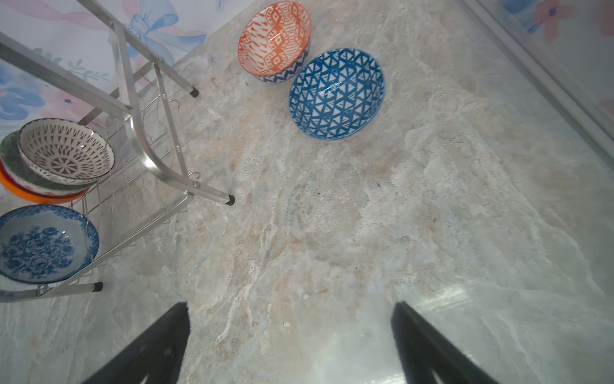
Would a leftward move of the gripper carry it away from the red-patterned bowl at column 274, row 36?
A. No B. Yes
A
To narrow the gripper's gap from the triangle bowl at column 335, row 93, is a move to the left or to the right needed?
A. right B. left
A
